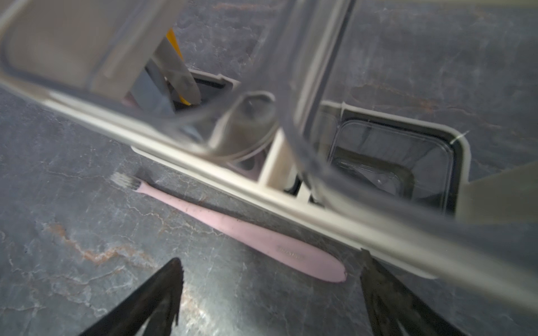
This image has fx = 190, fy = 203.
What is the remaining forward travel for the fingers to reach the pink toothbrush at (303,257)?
About 1.6cm.
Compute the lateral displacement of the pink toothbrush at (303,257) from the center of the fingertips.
Right by 2.0cm.
